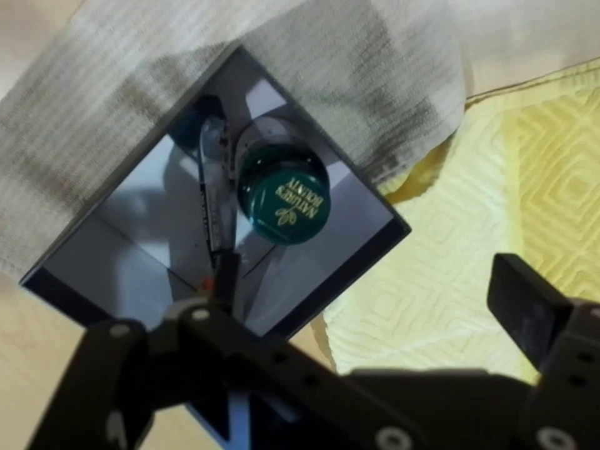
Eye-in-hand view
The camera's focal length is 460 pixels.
What's the distance from my viewpoint to the green lettered cap located at (x=289, y=205), in metres?
0.216
Distance from the green lettered cap located at (x=289, y=205) to the spot at pixel (x=509, y=389), in metres?
0.137
Estimate the distance between the camera and the spot at pixel (x=110, y=139). I need it in metres.
0.302
Estimate the distance between the camera and the spot at pixel (x=370, y=237). I need it in metres.
0.248
Depth reading at the spot at pixel (x=322, y=407), in metres?
0.077
